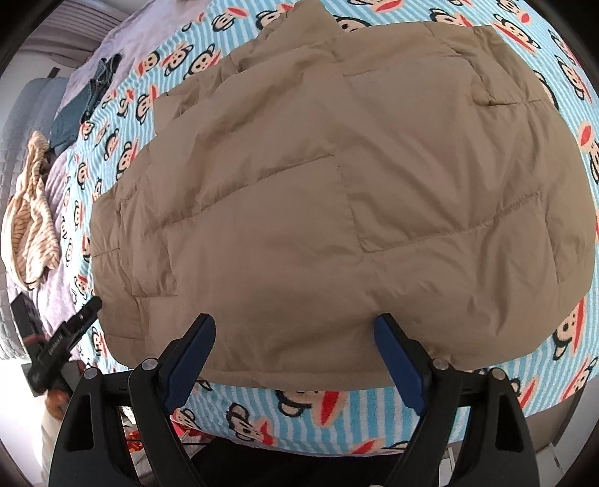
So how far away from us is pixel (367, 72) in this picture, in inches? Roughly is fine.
4 inches
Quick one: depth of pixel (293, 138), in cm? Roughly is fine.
12 centimetres
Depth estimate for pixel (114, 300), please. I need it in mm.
227 millimetres
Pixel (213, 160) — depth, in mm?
139 millimetres
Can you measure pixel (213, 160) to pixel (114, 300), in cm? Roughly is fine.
24 centimetres
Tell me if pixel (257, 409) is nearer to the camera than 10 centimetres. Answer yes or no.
no
